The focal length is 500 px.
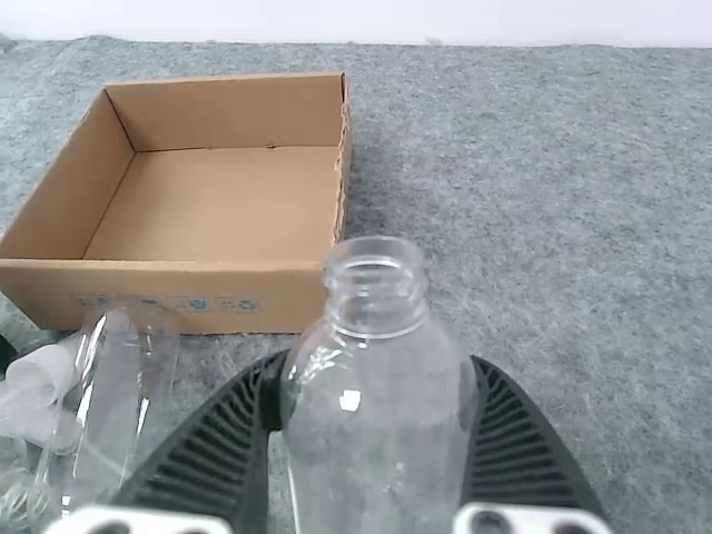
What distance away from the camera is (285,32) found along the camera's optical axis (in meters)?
0.50

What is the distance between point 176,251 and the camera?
0.32m

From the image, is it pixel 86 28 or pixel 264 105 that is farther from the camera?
pixel 86 28

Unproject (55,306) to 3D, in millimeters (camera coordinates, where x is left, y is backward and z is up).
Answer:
(161, -260, -20)

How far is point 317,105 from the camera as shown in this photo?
353 mm

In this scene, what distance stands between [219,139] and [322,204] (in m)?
0.11

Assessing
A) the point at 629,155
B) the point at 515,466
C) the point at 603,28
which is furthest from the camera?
the point at 603,28

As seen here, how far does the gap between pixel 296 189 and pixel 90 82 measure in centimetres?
27.8

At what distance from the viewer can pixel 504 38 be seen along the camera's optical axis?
18.68 inches

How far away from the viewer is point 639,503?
8.28 inches

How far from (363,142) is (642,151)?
0.20 metres

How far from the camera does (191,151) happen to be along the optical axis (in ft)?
1.26

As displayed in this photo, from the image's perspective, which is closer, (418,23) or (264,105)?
(264,105)

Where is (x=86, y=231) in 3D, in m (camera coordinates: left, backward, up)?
(0.179, -0.322, 0.023)

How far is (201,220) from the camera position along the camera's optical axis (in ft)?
1.10

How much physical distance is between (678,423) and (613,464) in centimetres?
3.8

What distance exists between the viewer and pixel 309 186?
348mm

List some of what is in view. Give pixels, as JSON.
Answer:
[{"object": "clear bottle", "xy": [373, 413]}]
